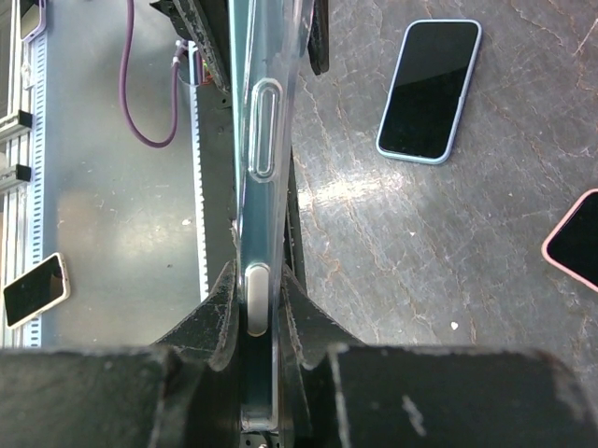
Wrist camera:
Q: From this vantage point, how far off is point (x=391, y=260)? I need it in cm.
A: I'd say 43.6 cm.
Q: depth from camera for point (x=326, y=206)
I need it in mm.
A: About 473 mm.
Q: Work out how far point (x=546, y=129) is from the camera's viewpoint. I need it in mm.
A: Approximately 395 mm.
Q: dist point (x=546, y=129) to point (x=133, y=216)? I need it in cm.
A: Roughly 52.5 cm in a straight line.
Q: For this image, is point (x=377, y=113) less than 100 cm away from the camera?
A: Yep.
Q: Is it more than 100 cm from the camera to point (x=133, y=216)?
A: Nope.
